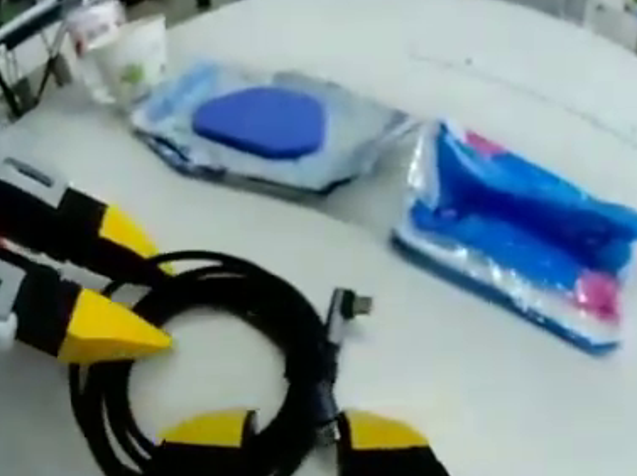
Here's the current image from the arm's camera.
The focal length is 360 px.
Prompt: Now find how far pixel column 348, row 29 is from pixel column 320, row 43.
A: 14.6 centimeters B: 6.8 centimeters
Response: B

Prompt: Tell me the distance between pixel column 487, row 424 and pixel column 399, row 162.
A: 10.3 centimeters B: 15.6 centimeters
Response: B

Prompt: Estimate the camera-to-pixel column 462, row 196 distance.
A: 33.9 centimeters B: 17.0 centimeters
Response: B

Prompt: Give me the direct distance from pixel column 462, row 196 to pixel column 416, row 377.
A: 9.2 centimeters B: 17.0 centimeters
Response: A

